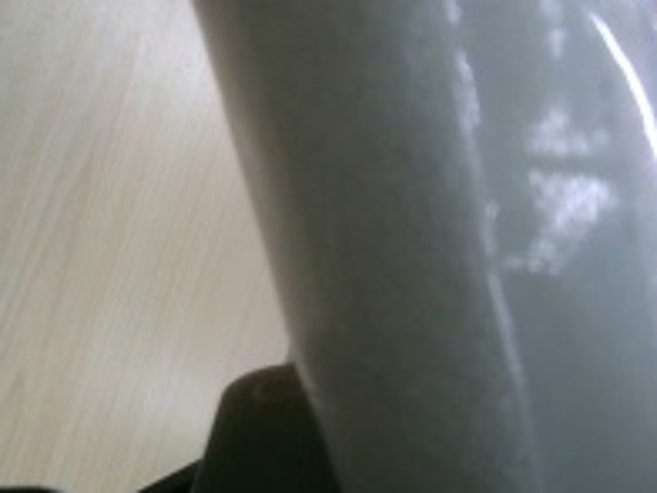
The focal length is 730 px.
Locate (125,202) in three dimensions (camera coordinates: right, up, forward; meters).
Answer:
(-0.071, 0.016, 0.280)

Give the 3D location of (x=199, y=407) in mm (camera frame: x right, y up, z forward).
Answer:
(-62, -80, 385)

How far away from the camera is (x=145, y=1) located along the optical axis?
251mm

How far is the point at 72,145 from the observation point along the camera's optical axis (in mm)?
246

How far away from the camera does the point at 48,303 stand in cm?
26.2

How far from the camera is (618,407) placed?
5.7cm

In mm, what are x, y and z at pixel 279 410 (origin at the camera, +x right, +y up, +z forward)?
(-4, -16, 76)

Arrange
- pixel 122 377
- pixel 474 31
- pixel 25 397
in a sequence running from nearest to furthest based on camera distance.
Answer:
pixel 474 31
pixel 25 397
pixel 122 377

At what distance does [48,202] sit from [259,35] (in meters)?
0.21

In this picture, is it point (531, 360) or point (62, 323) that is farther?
point (62, 323)

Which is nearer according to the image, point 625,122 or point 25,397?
point 625,122

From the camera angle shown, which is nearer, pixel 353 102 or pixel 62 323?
pixel 353 102

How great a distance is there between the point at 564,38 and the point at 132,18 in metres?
0.22

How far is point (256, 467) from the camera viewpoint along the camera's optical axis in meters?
0.07

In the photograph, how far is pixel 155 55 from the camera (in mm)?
265

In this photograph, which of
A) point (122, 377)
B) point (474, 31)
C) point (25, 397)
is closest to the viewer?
point (474, 31)

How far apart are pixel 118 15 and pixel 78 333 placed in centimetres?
11.2

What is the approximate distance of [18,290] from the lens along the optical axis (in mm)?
247

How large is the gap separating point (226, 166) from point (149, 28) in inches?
3.29

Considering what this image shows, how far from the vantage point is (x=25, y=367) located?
26.1 cm

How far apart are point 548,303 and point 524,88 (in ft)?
0.06

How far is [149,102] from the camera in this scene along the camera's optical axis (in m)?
0.27
